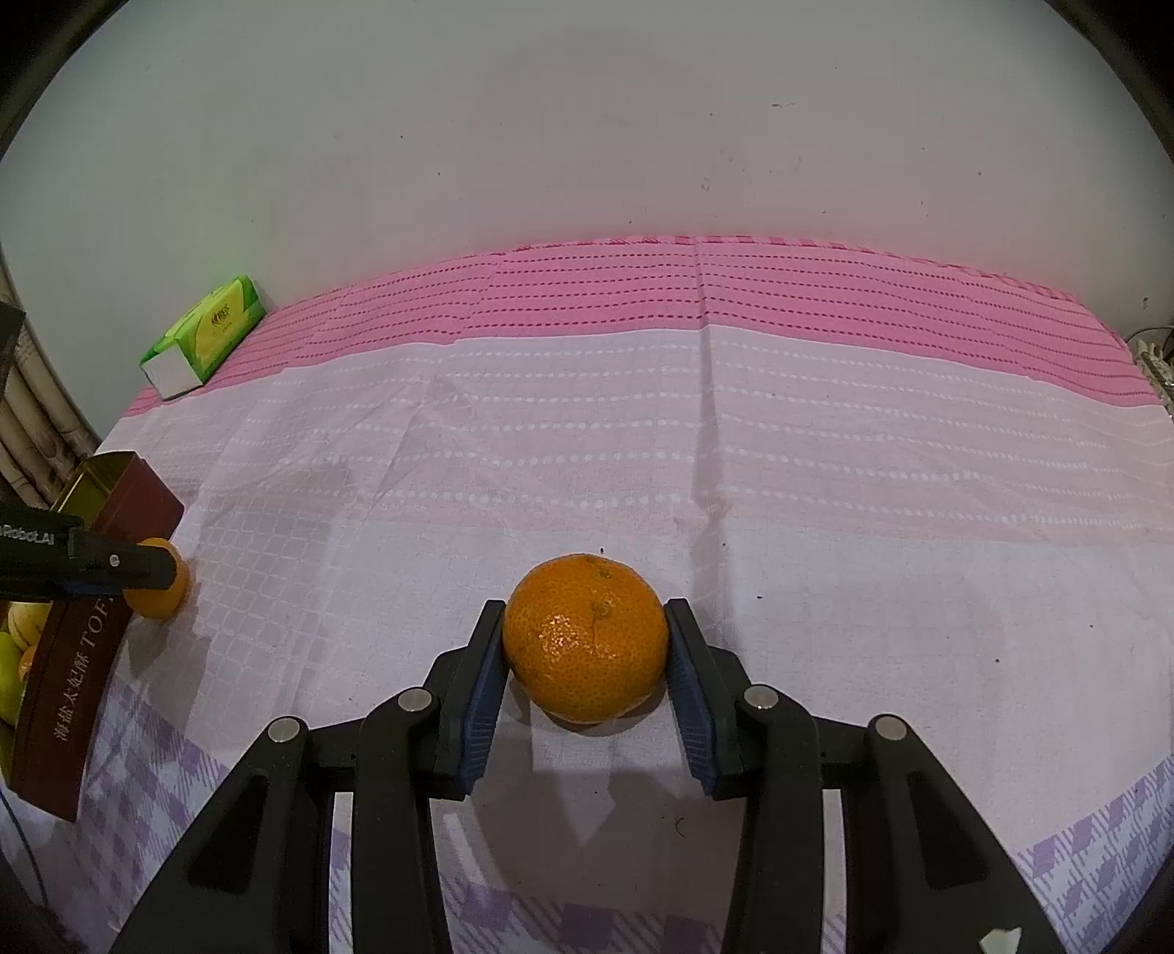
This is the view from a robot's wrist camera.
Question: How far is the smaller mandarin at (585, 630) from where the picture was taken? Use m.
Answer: 0.093 metres

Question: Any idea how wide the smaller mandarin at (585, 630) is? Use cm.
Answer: 3.7 centimetres

